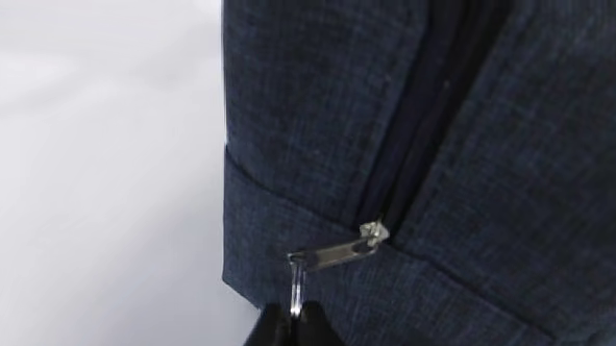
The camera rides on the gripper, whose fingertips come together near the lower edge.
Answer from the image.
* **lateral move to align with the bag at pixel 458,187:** 3 centimeters to the right
